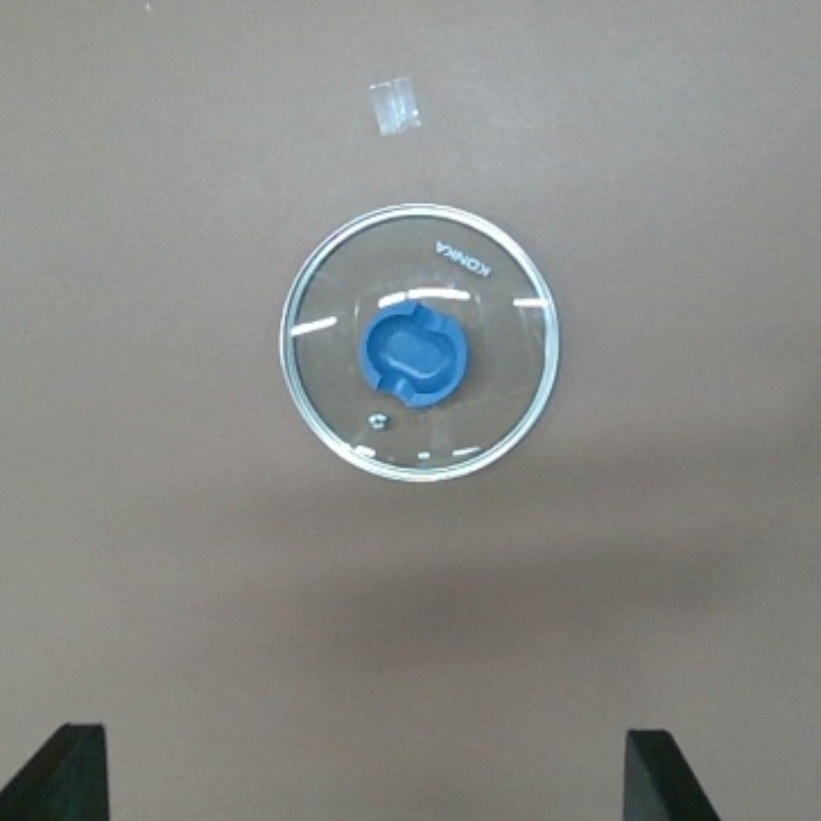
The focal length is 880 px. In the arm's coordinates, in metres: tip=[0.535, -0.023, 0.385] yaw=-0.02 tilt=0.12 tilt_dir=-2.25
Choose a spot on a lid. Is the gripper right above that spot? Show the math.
Lid: at (421, 324)
Spot straight below the gripper: (456, 398)
Gap right in the picture ≈ -0.019 m
Gap up in the picture ≈ 0.048 m
Picture right, in the arm's axes = (cos(yaw), sin(yaw)) = (cos(-0.02), sin(-0.02)) = (1.000, -0.020)
Picture up, in the arm's axes = (-sin(yaw), cos(yaw)) = (0.020, 1.000)
Move = gap right · picture right + gap up · picture up = -0.019 · (1.000, -0.020) + 0.048 · (0.020, 1.000) = (-0.018, 0.048) m
New position = tip + move = (0.535, -0.023) + (-0.018, 0.048) = (0.517, 0.025) m
Length of the move = √((-0.018)² + 0.048²) = 0.051 m
Lined up (within 0.02 m)? 0.051 ≥ 0.02, so no
